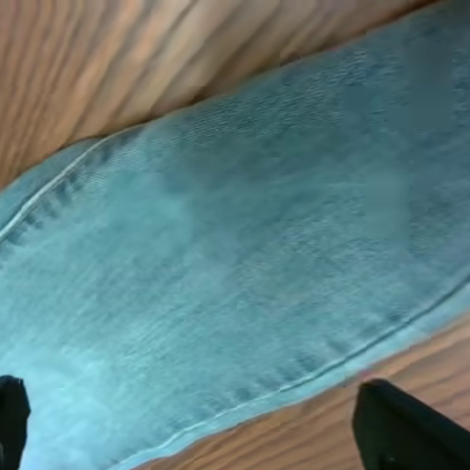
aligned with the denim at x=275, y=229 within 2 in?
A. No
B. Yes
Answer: B
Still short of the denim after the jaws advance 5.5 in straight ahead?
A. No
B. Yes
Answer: A
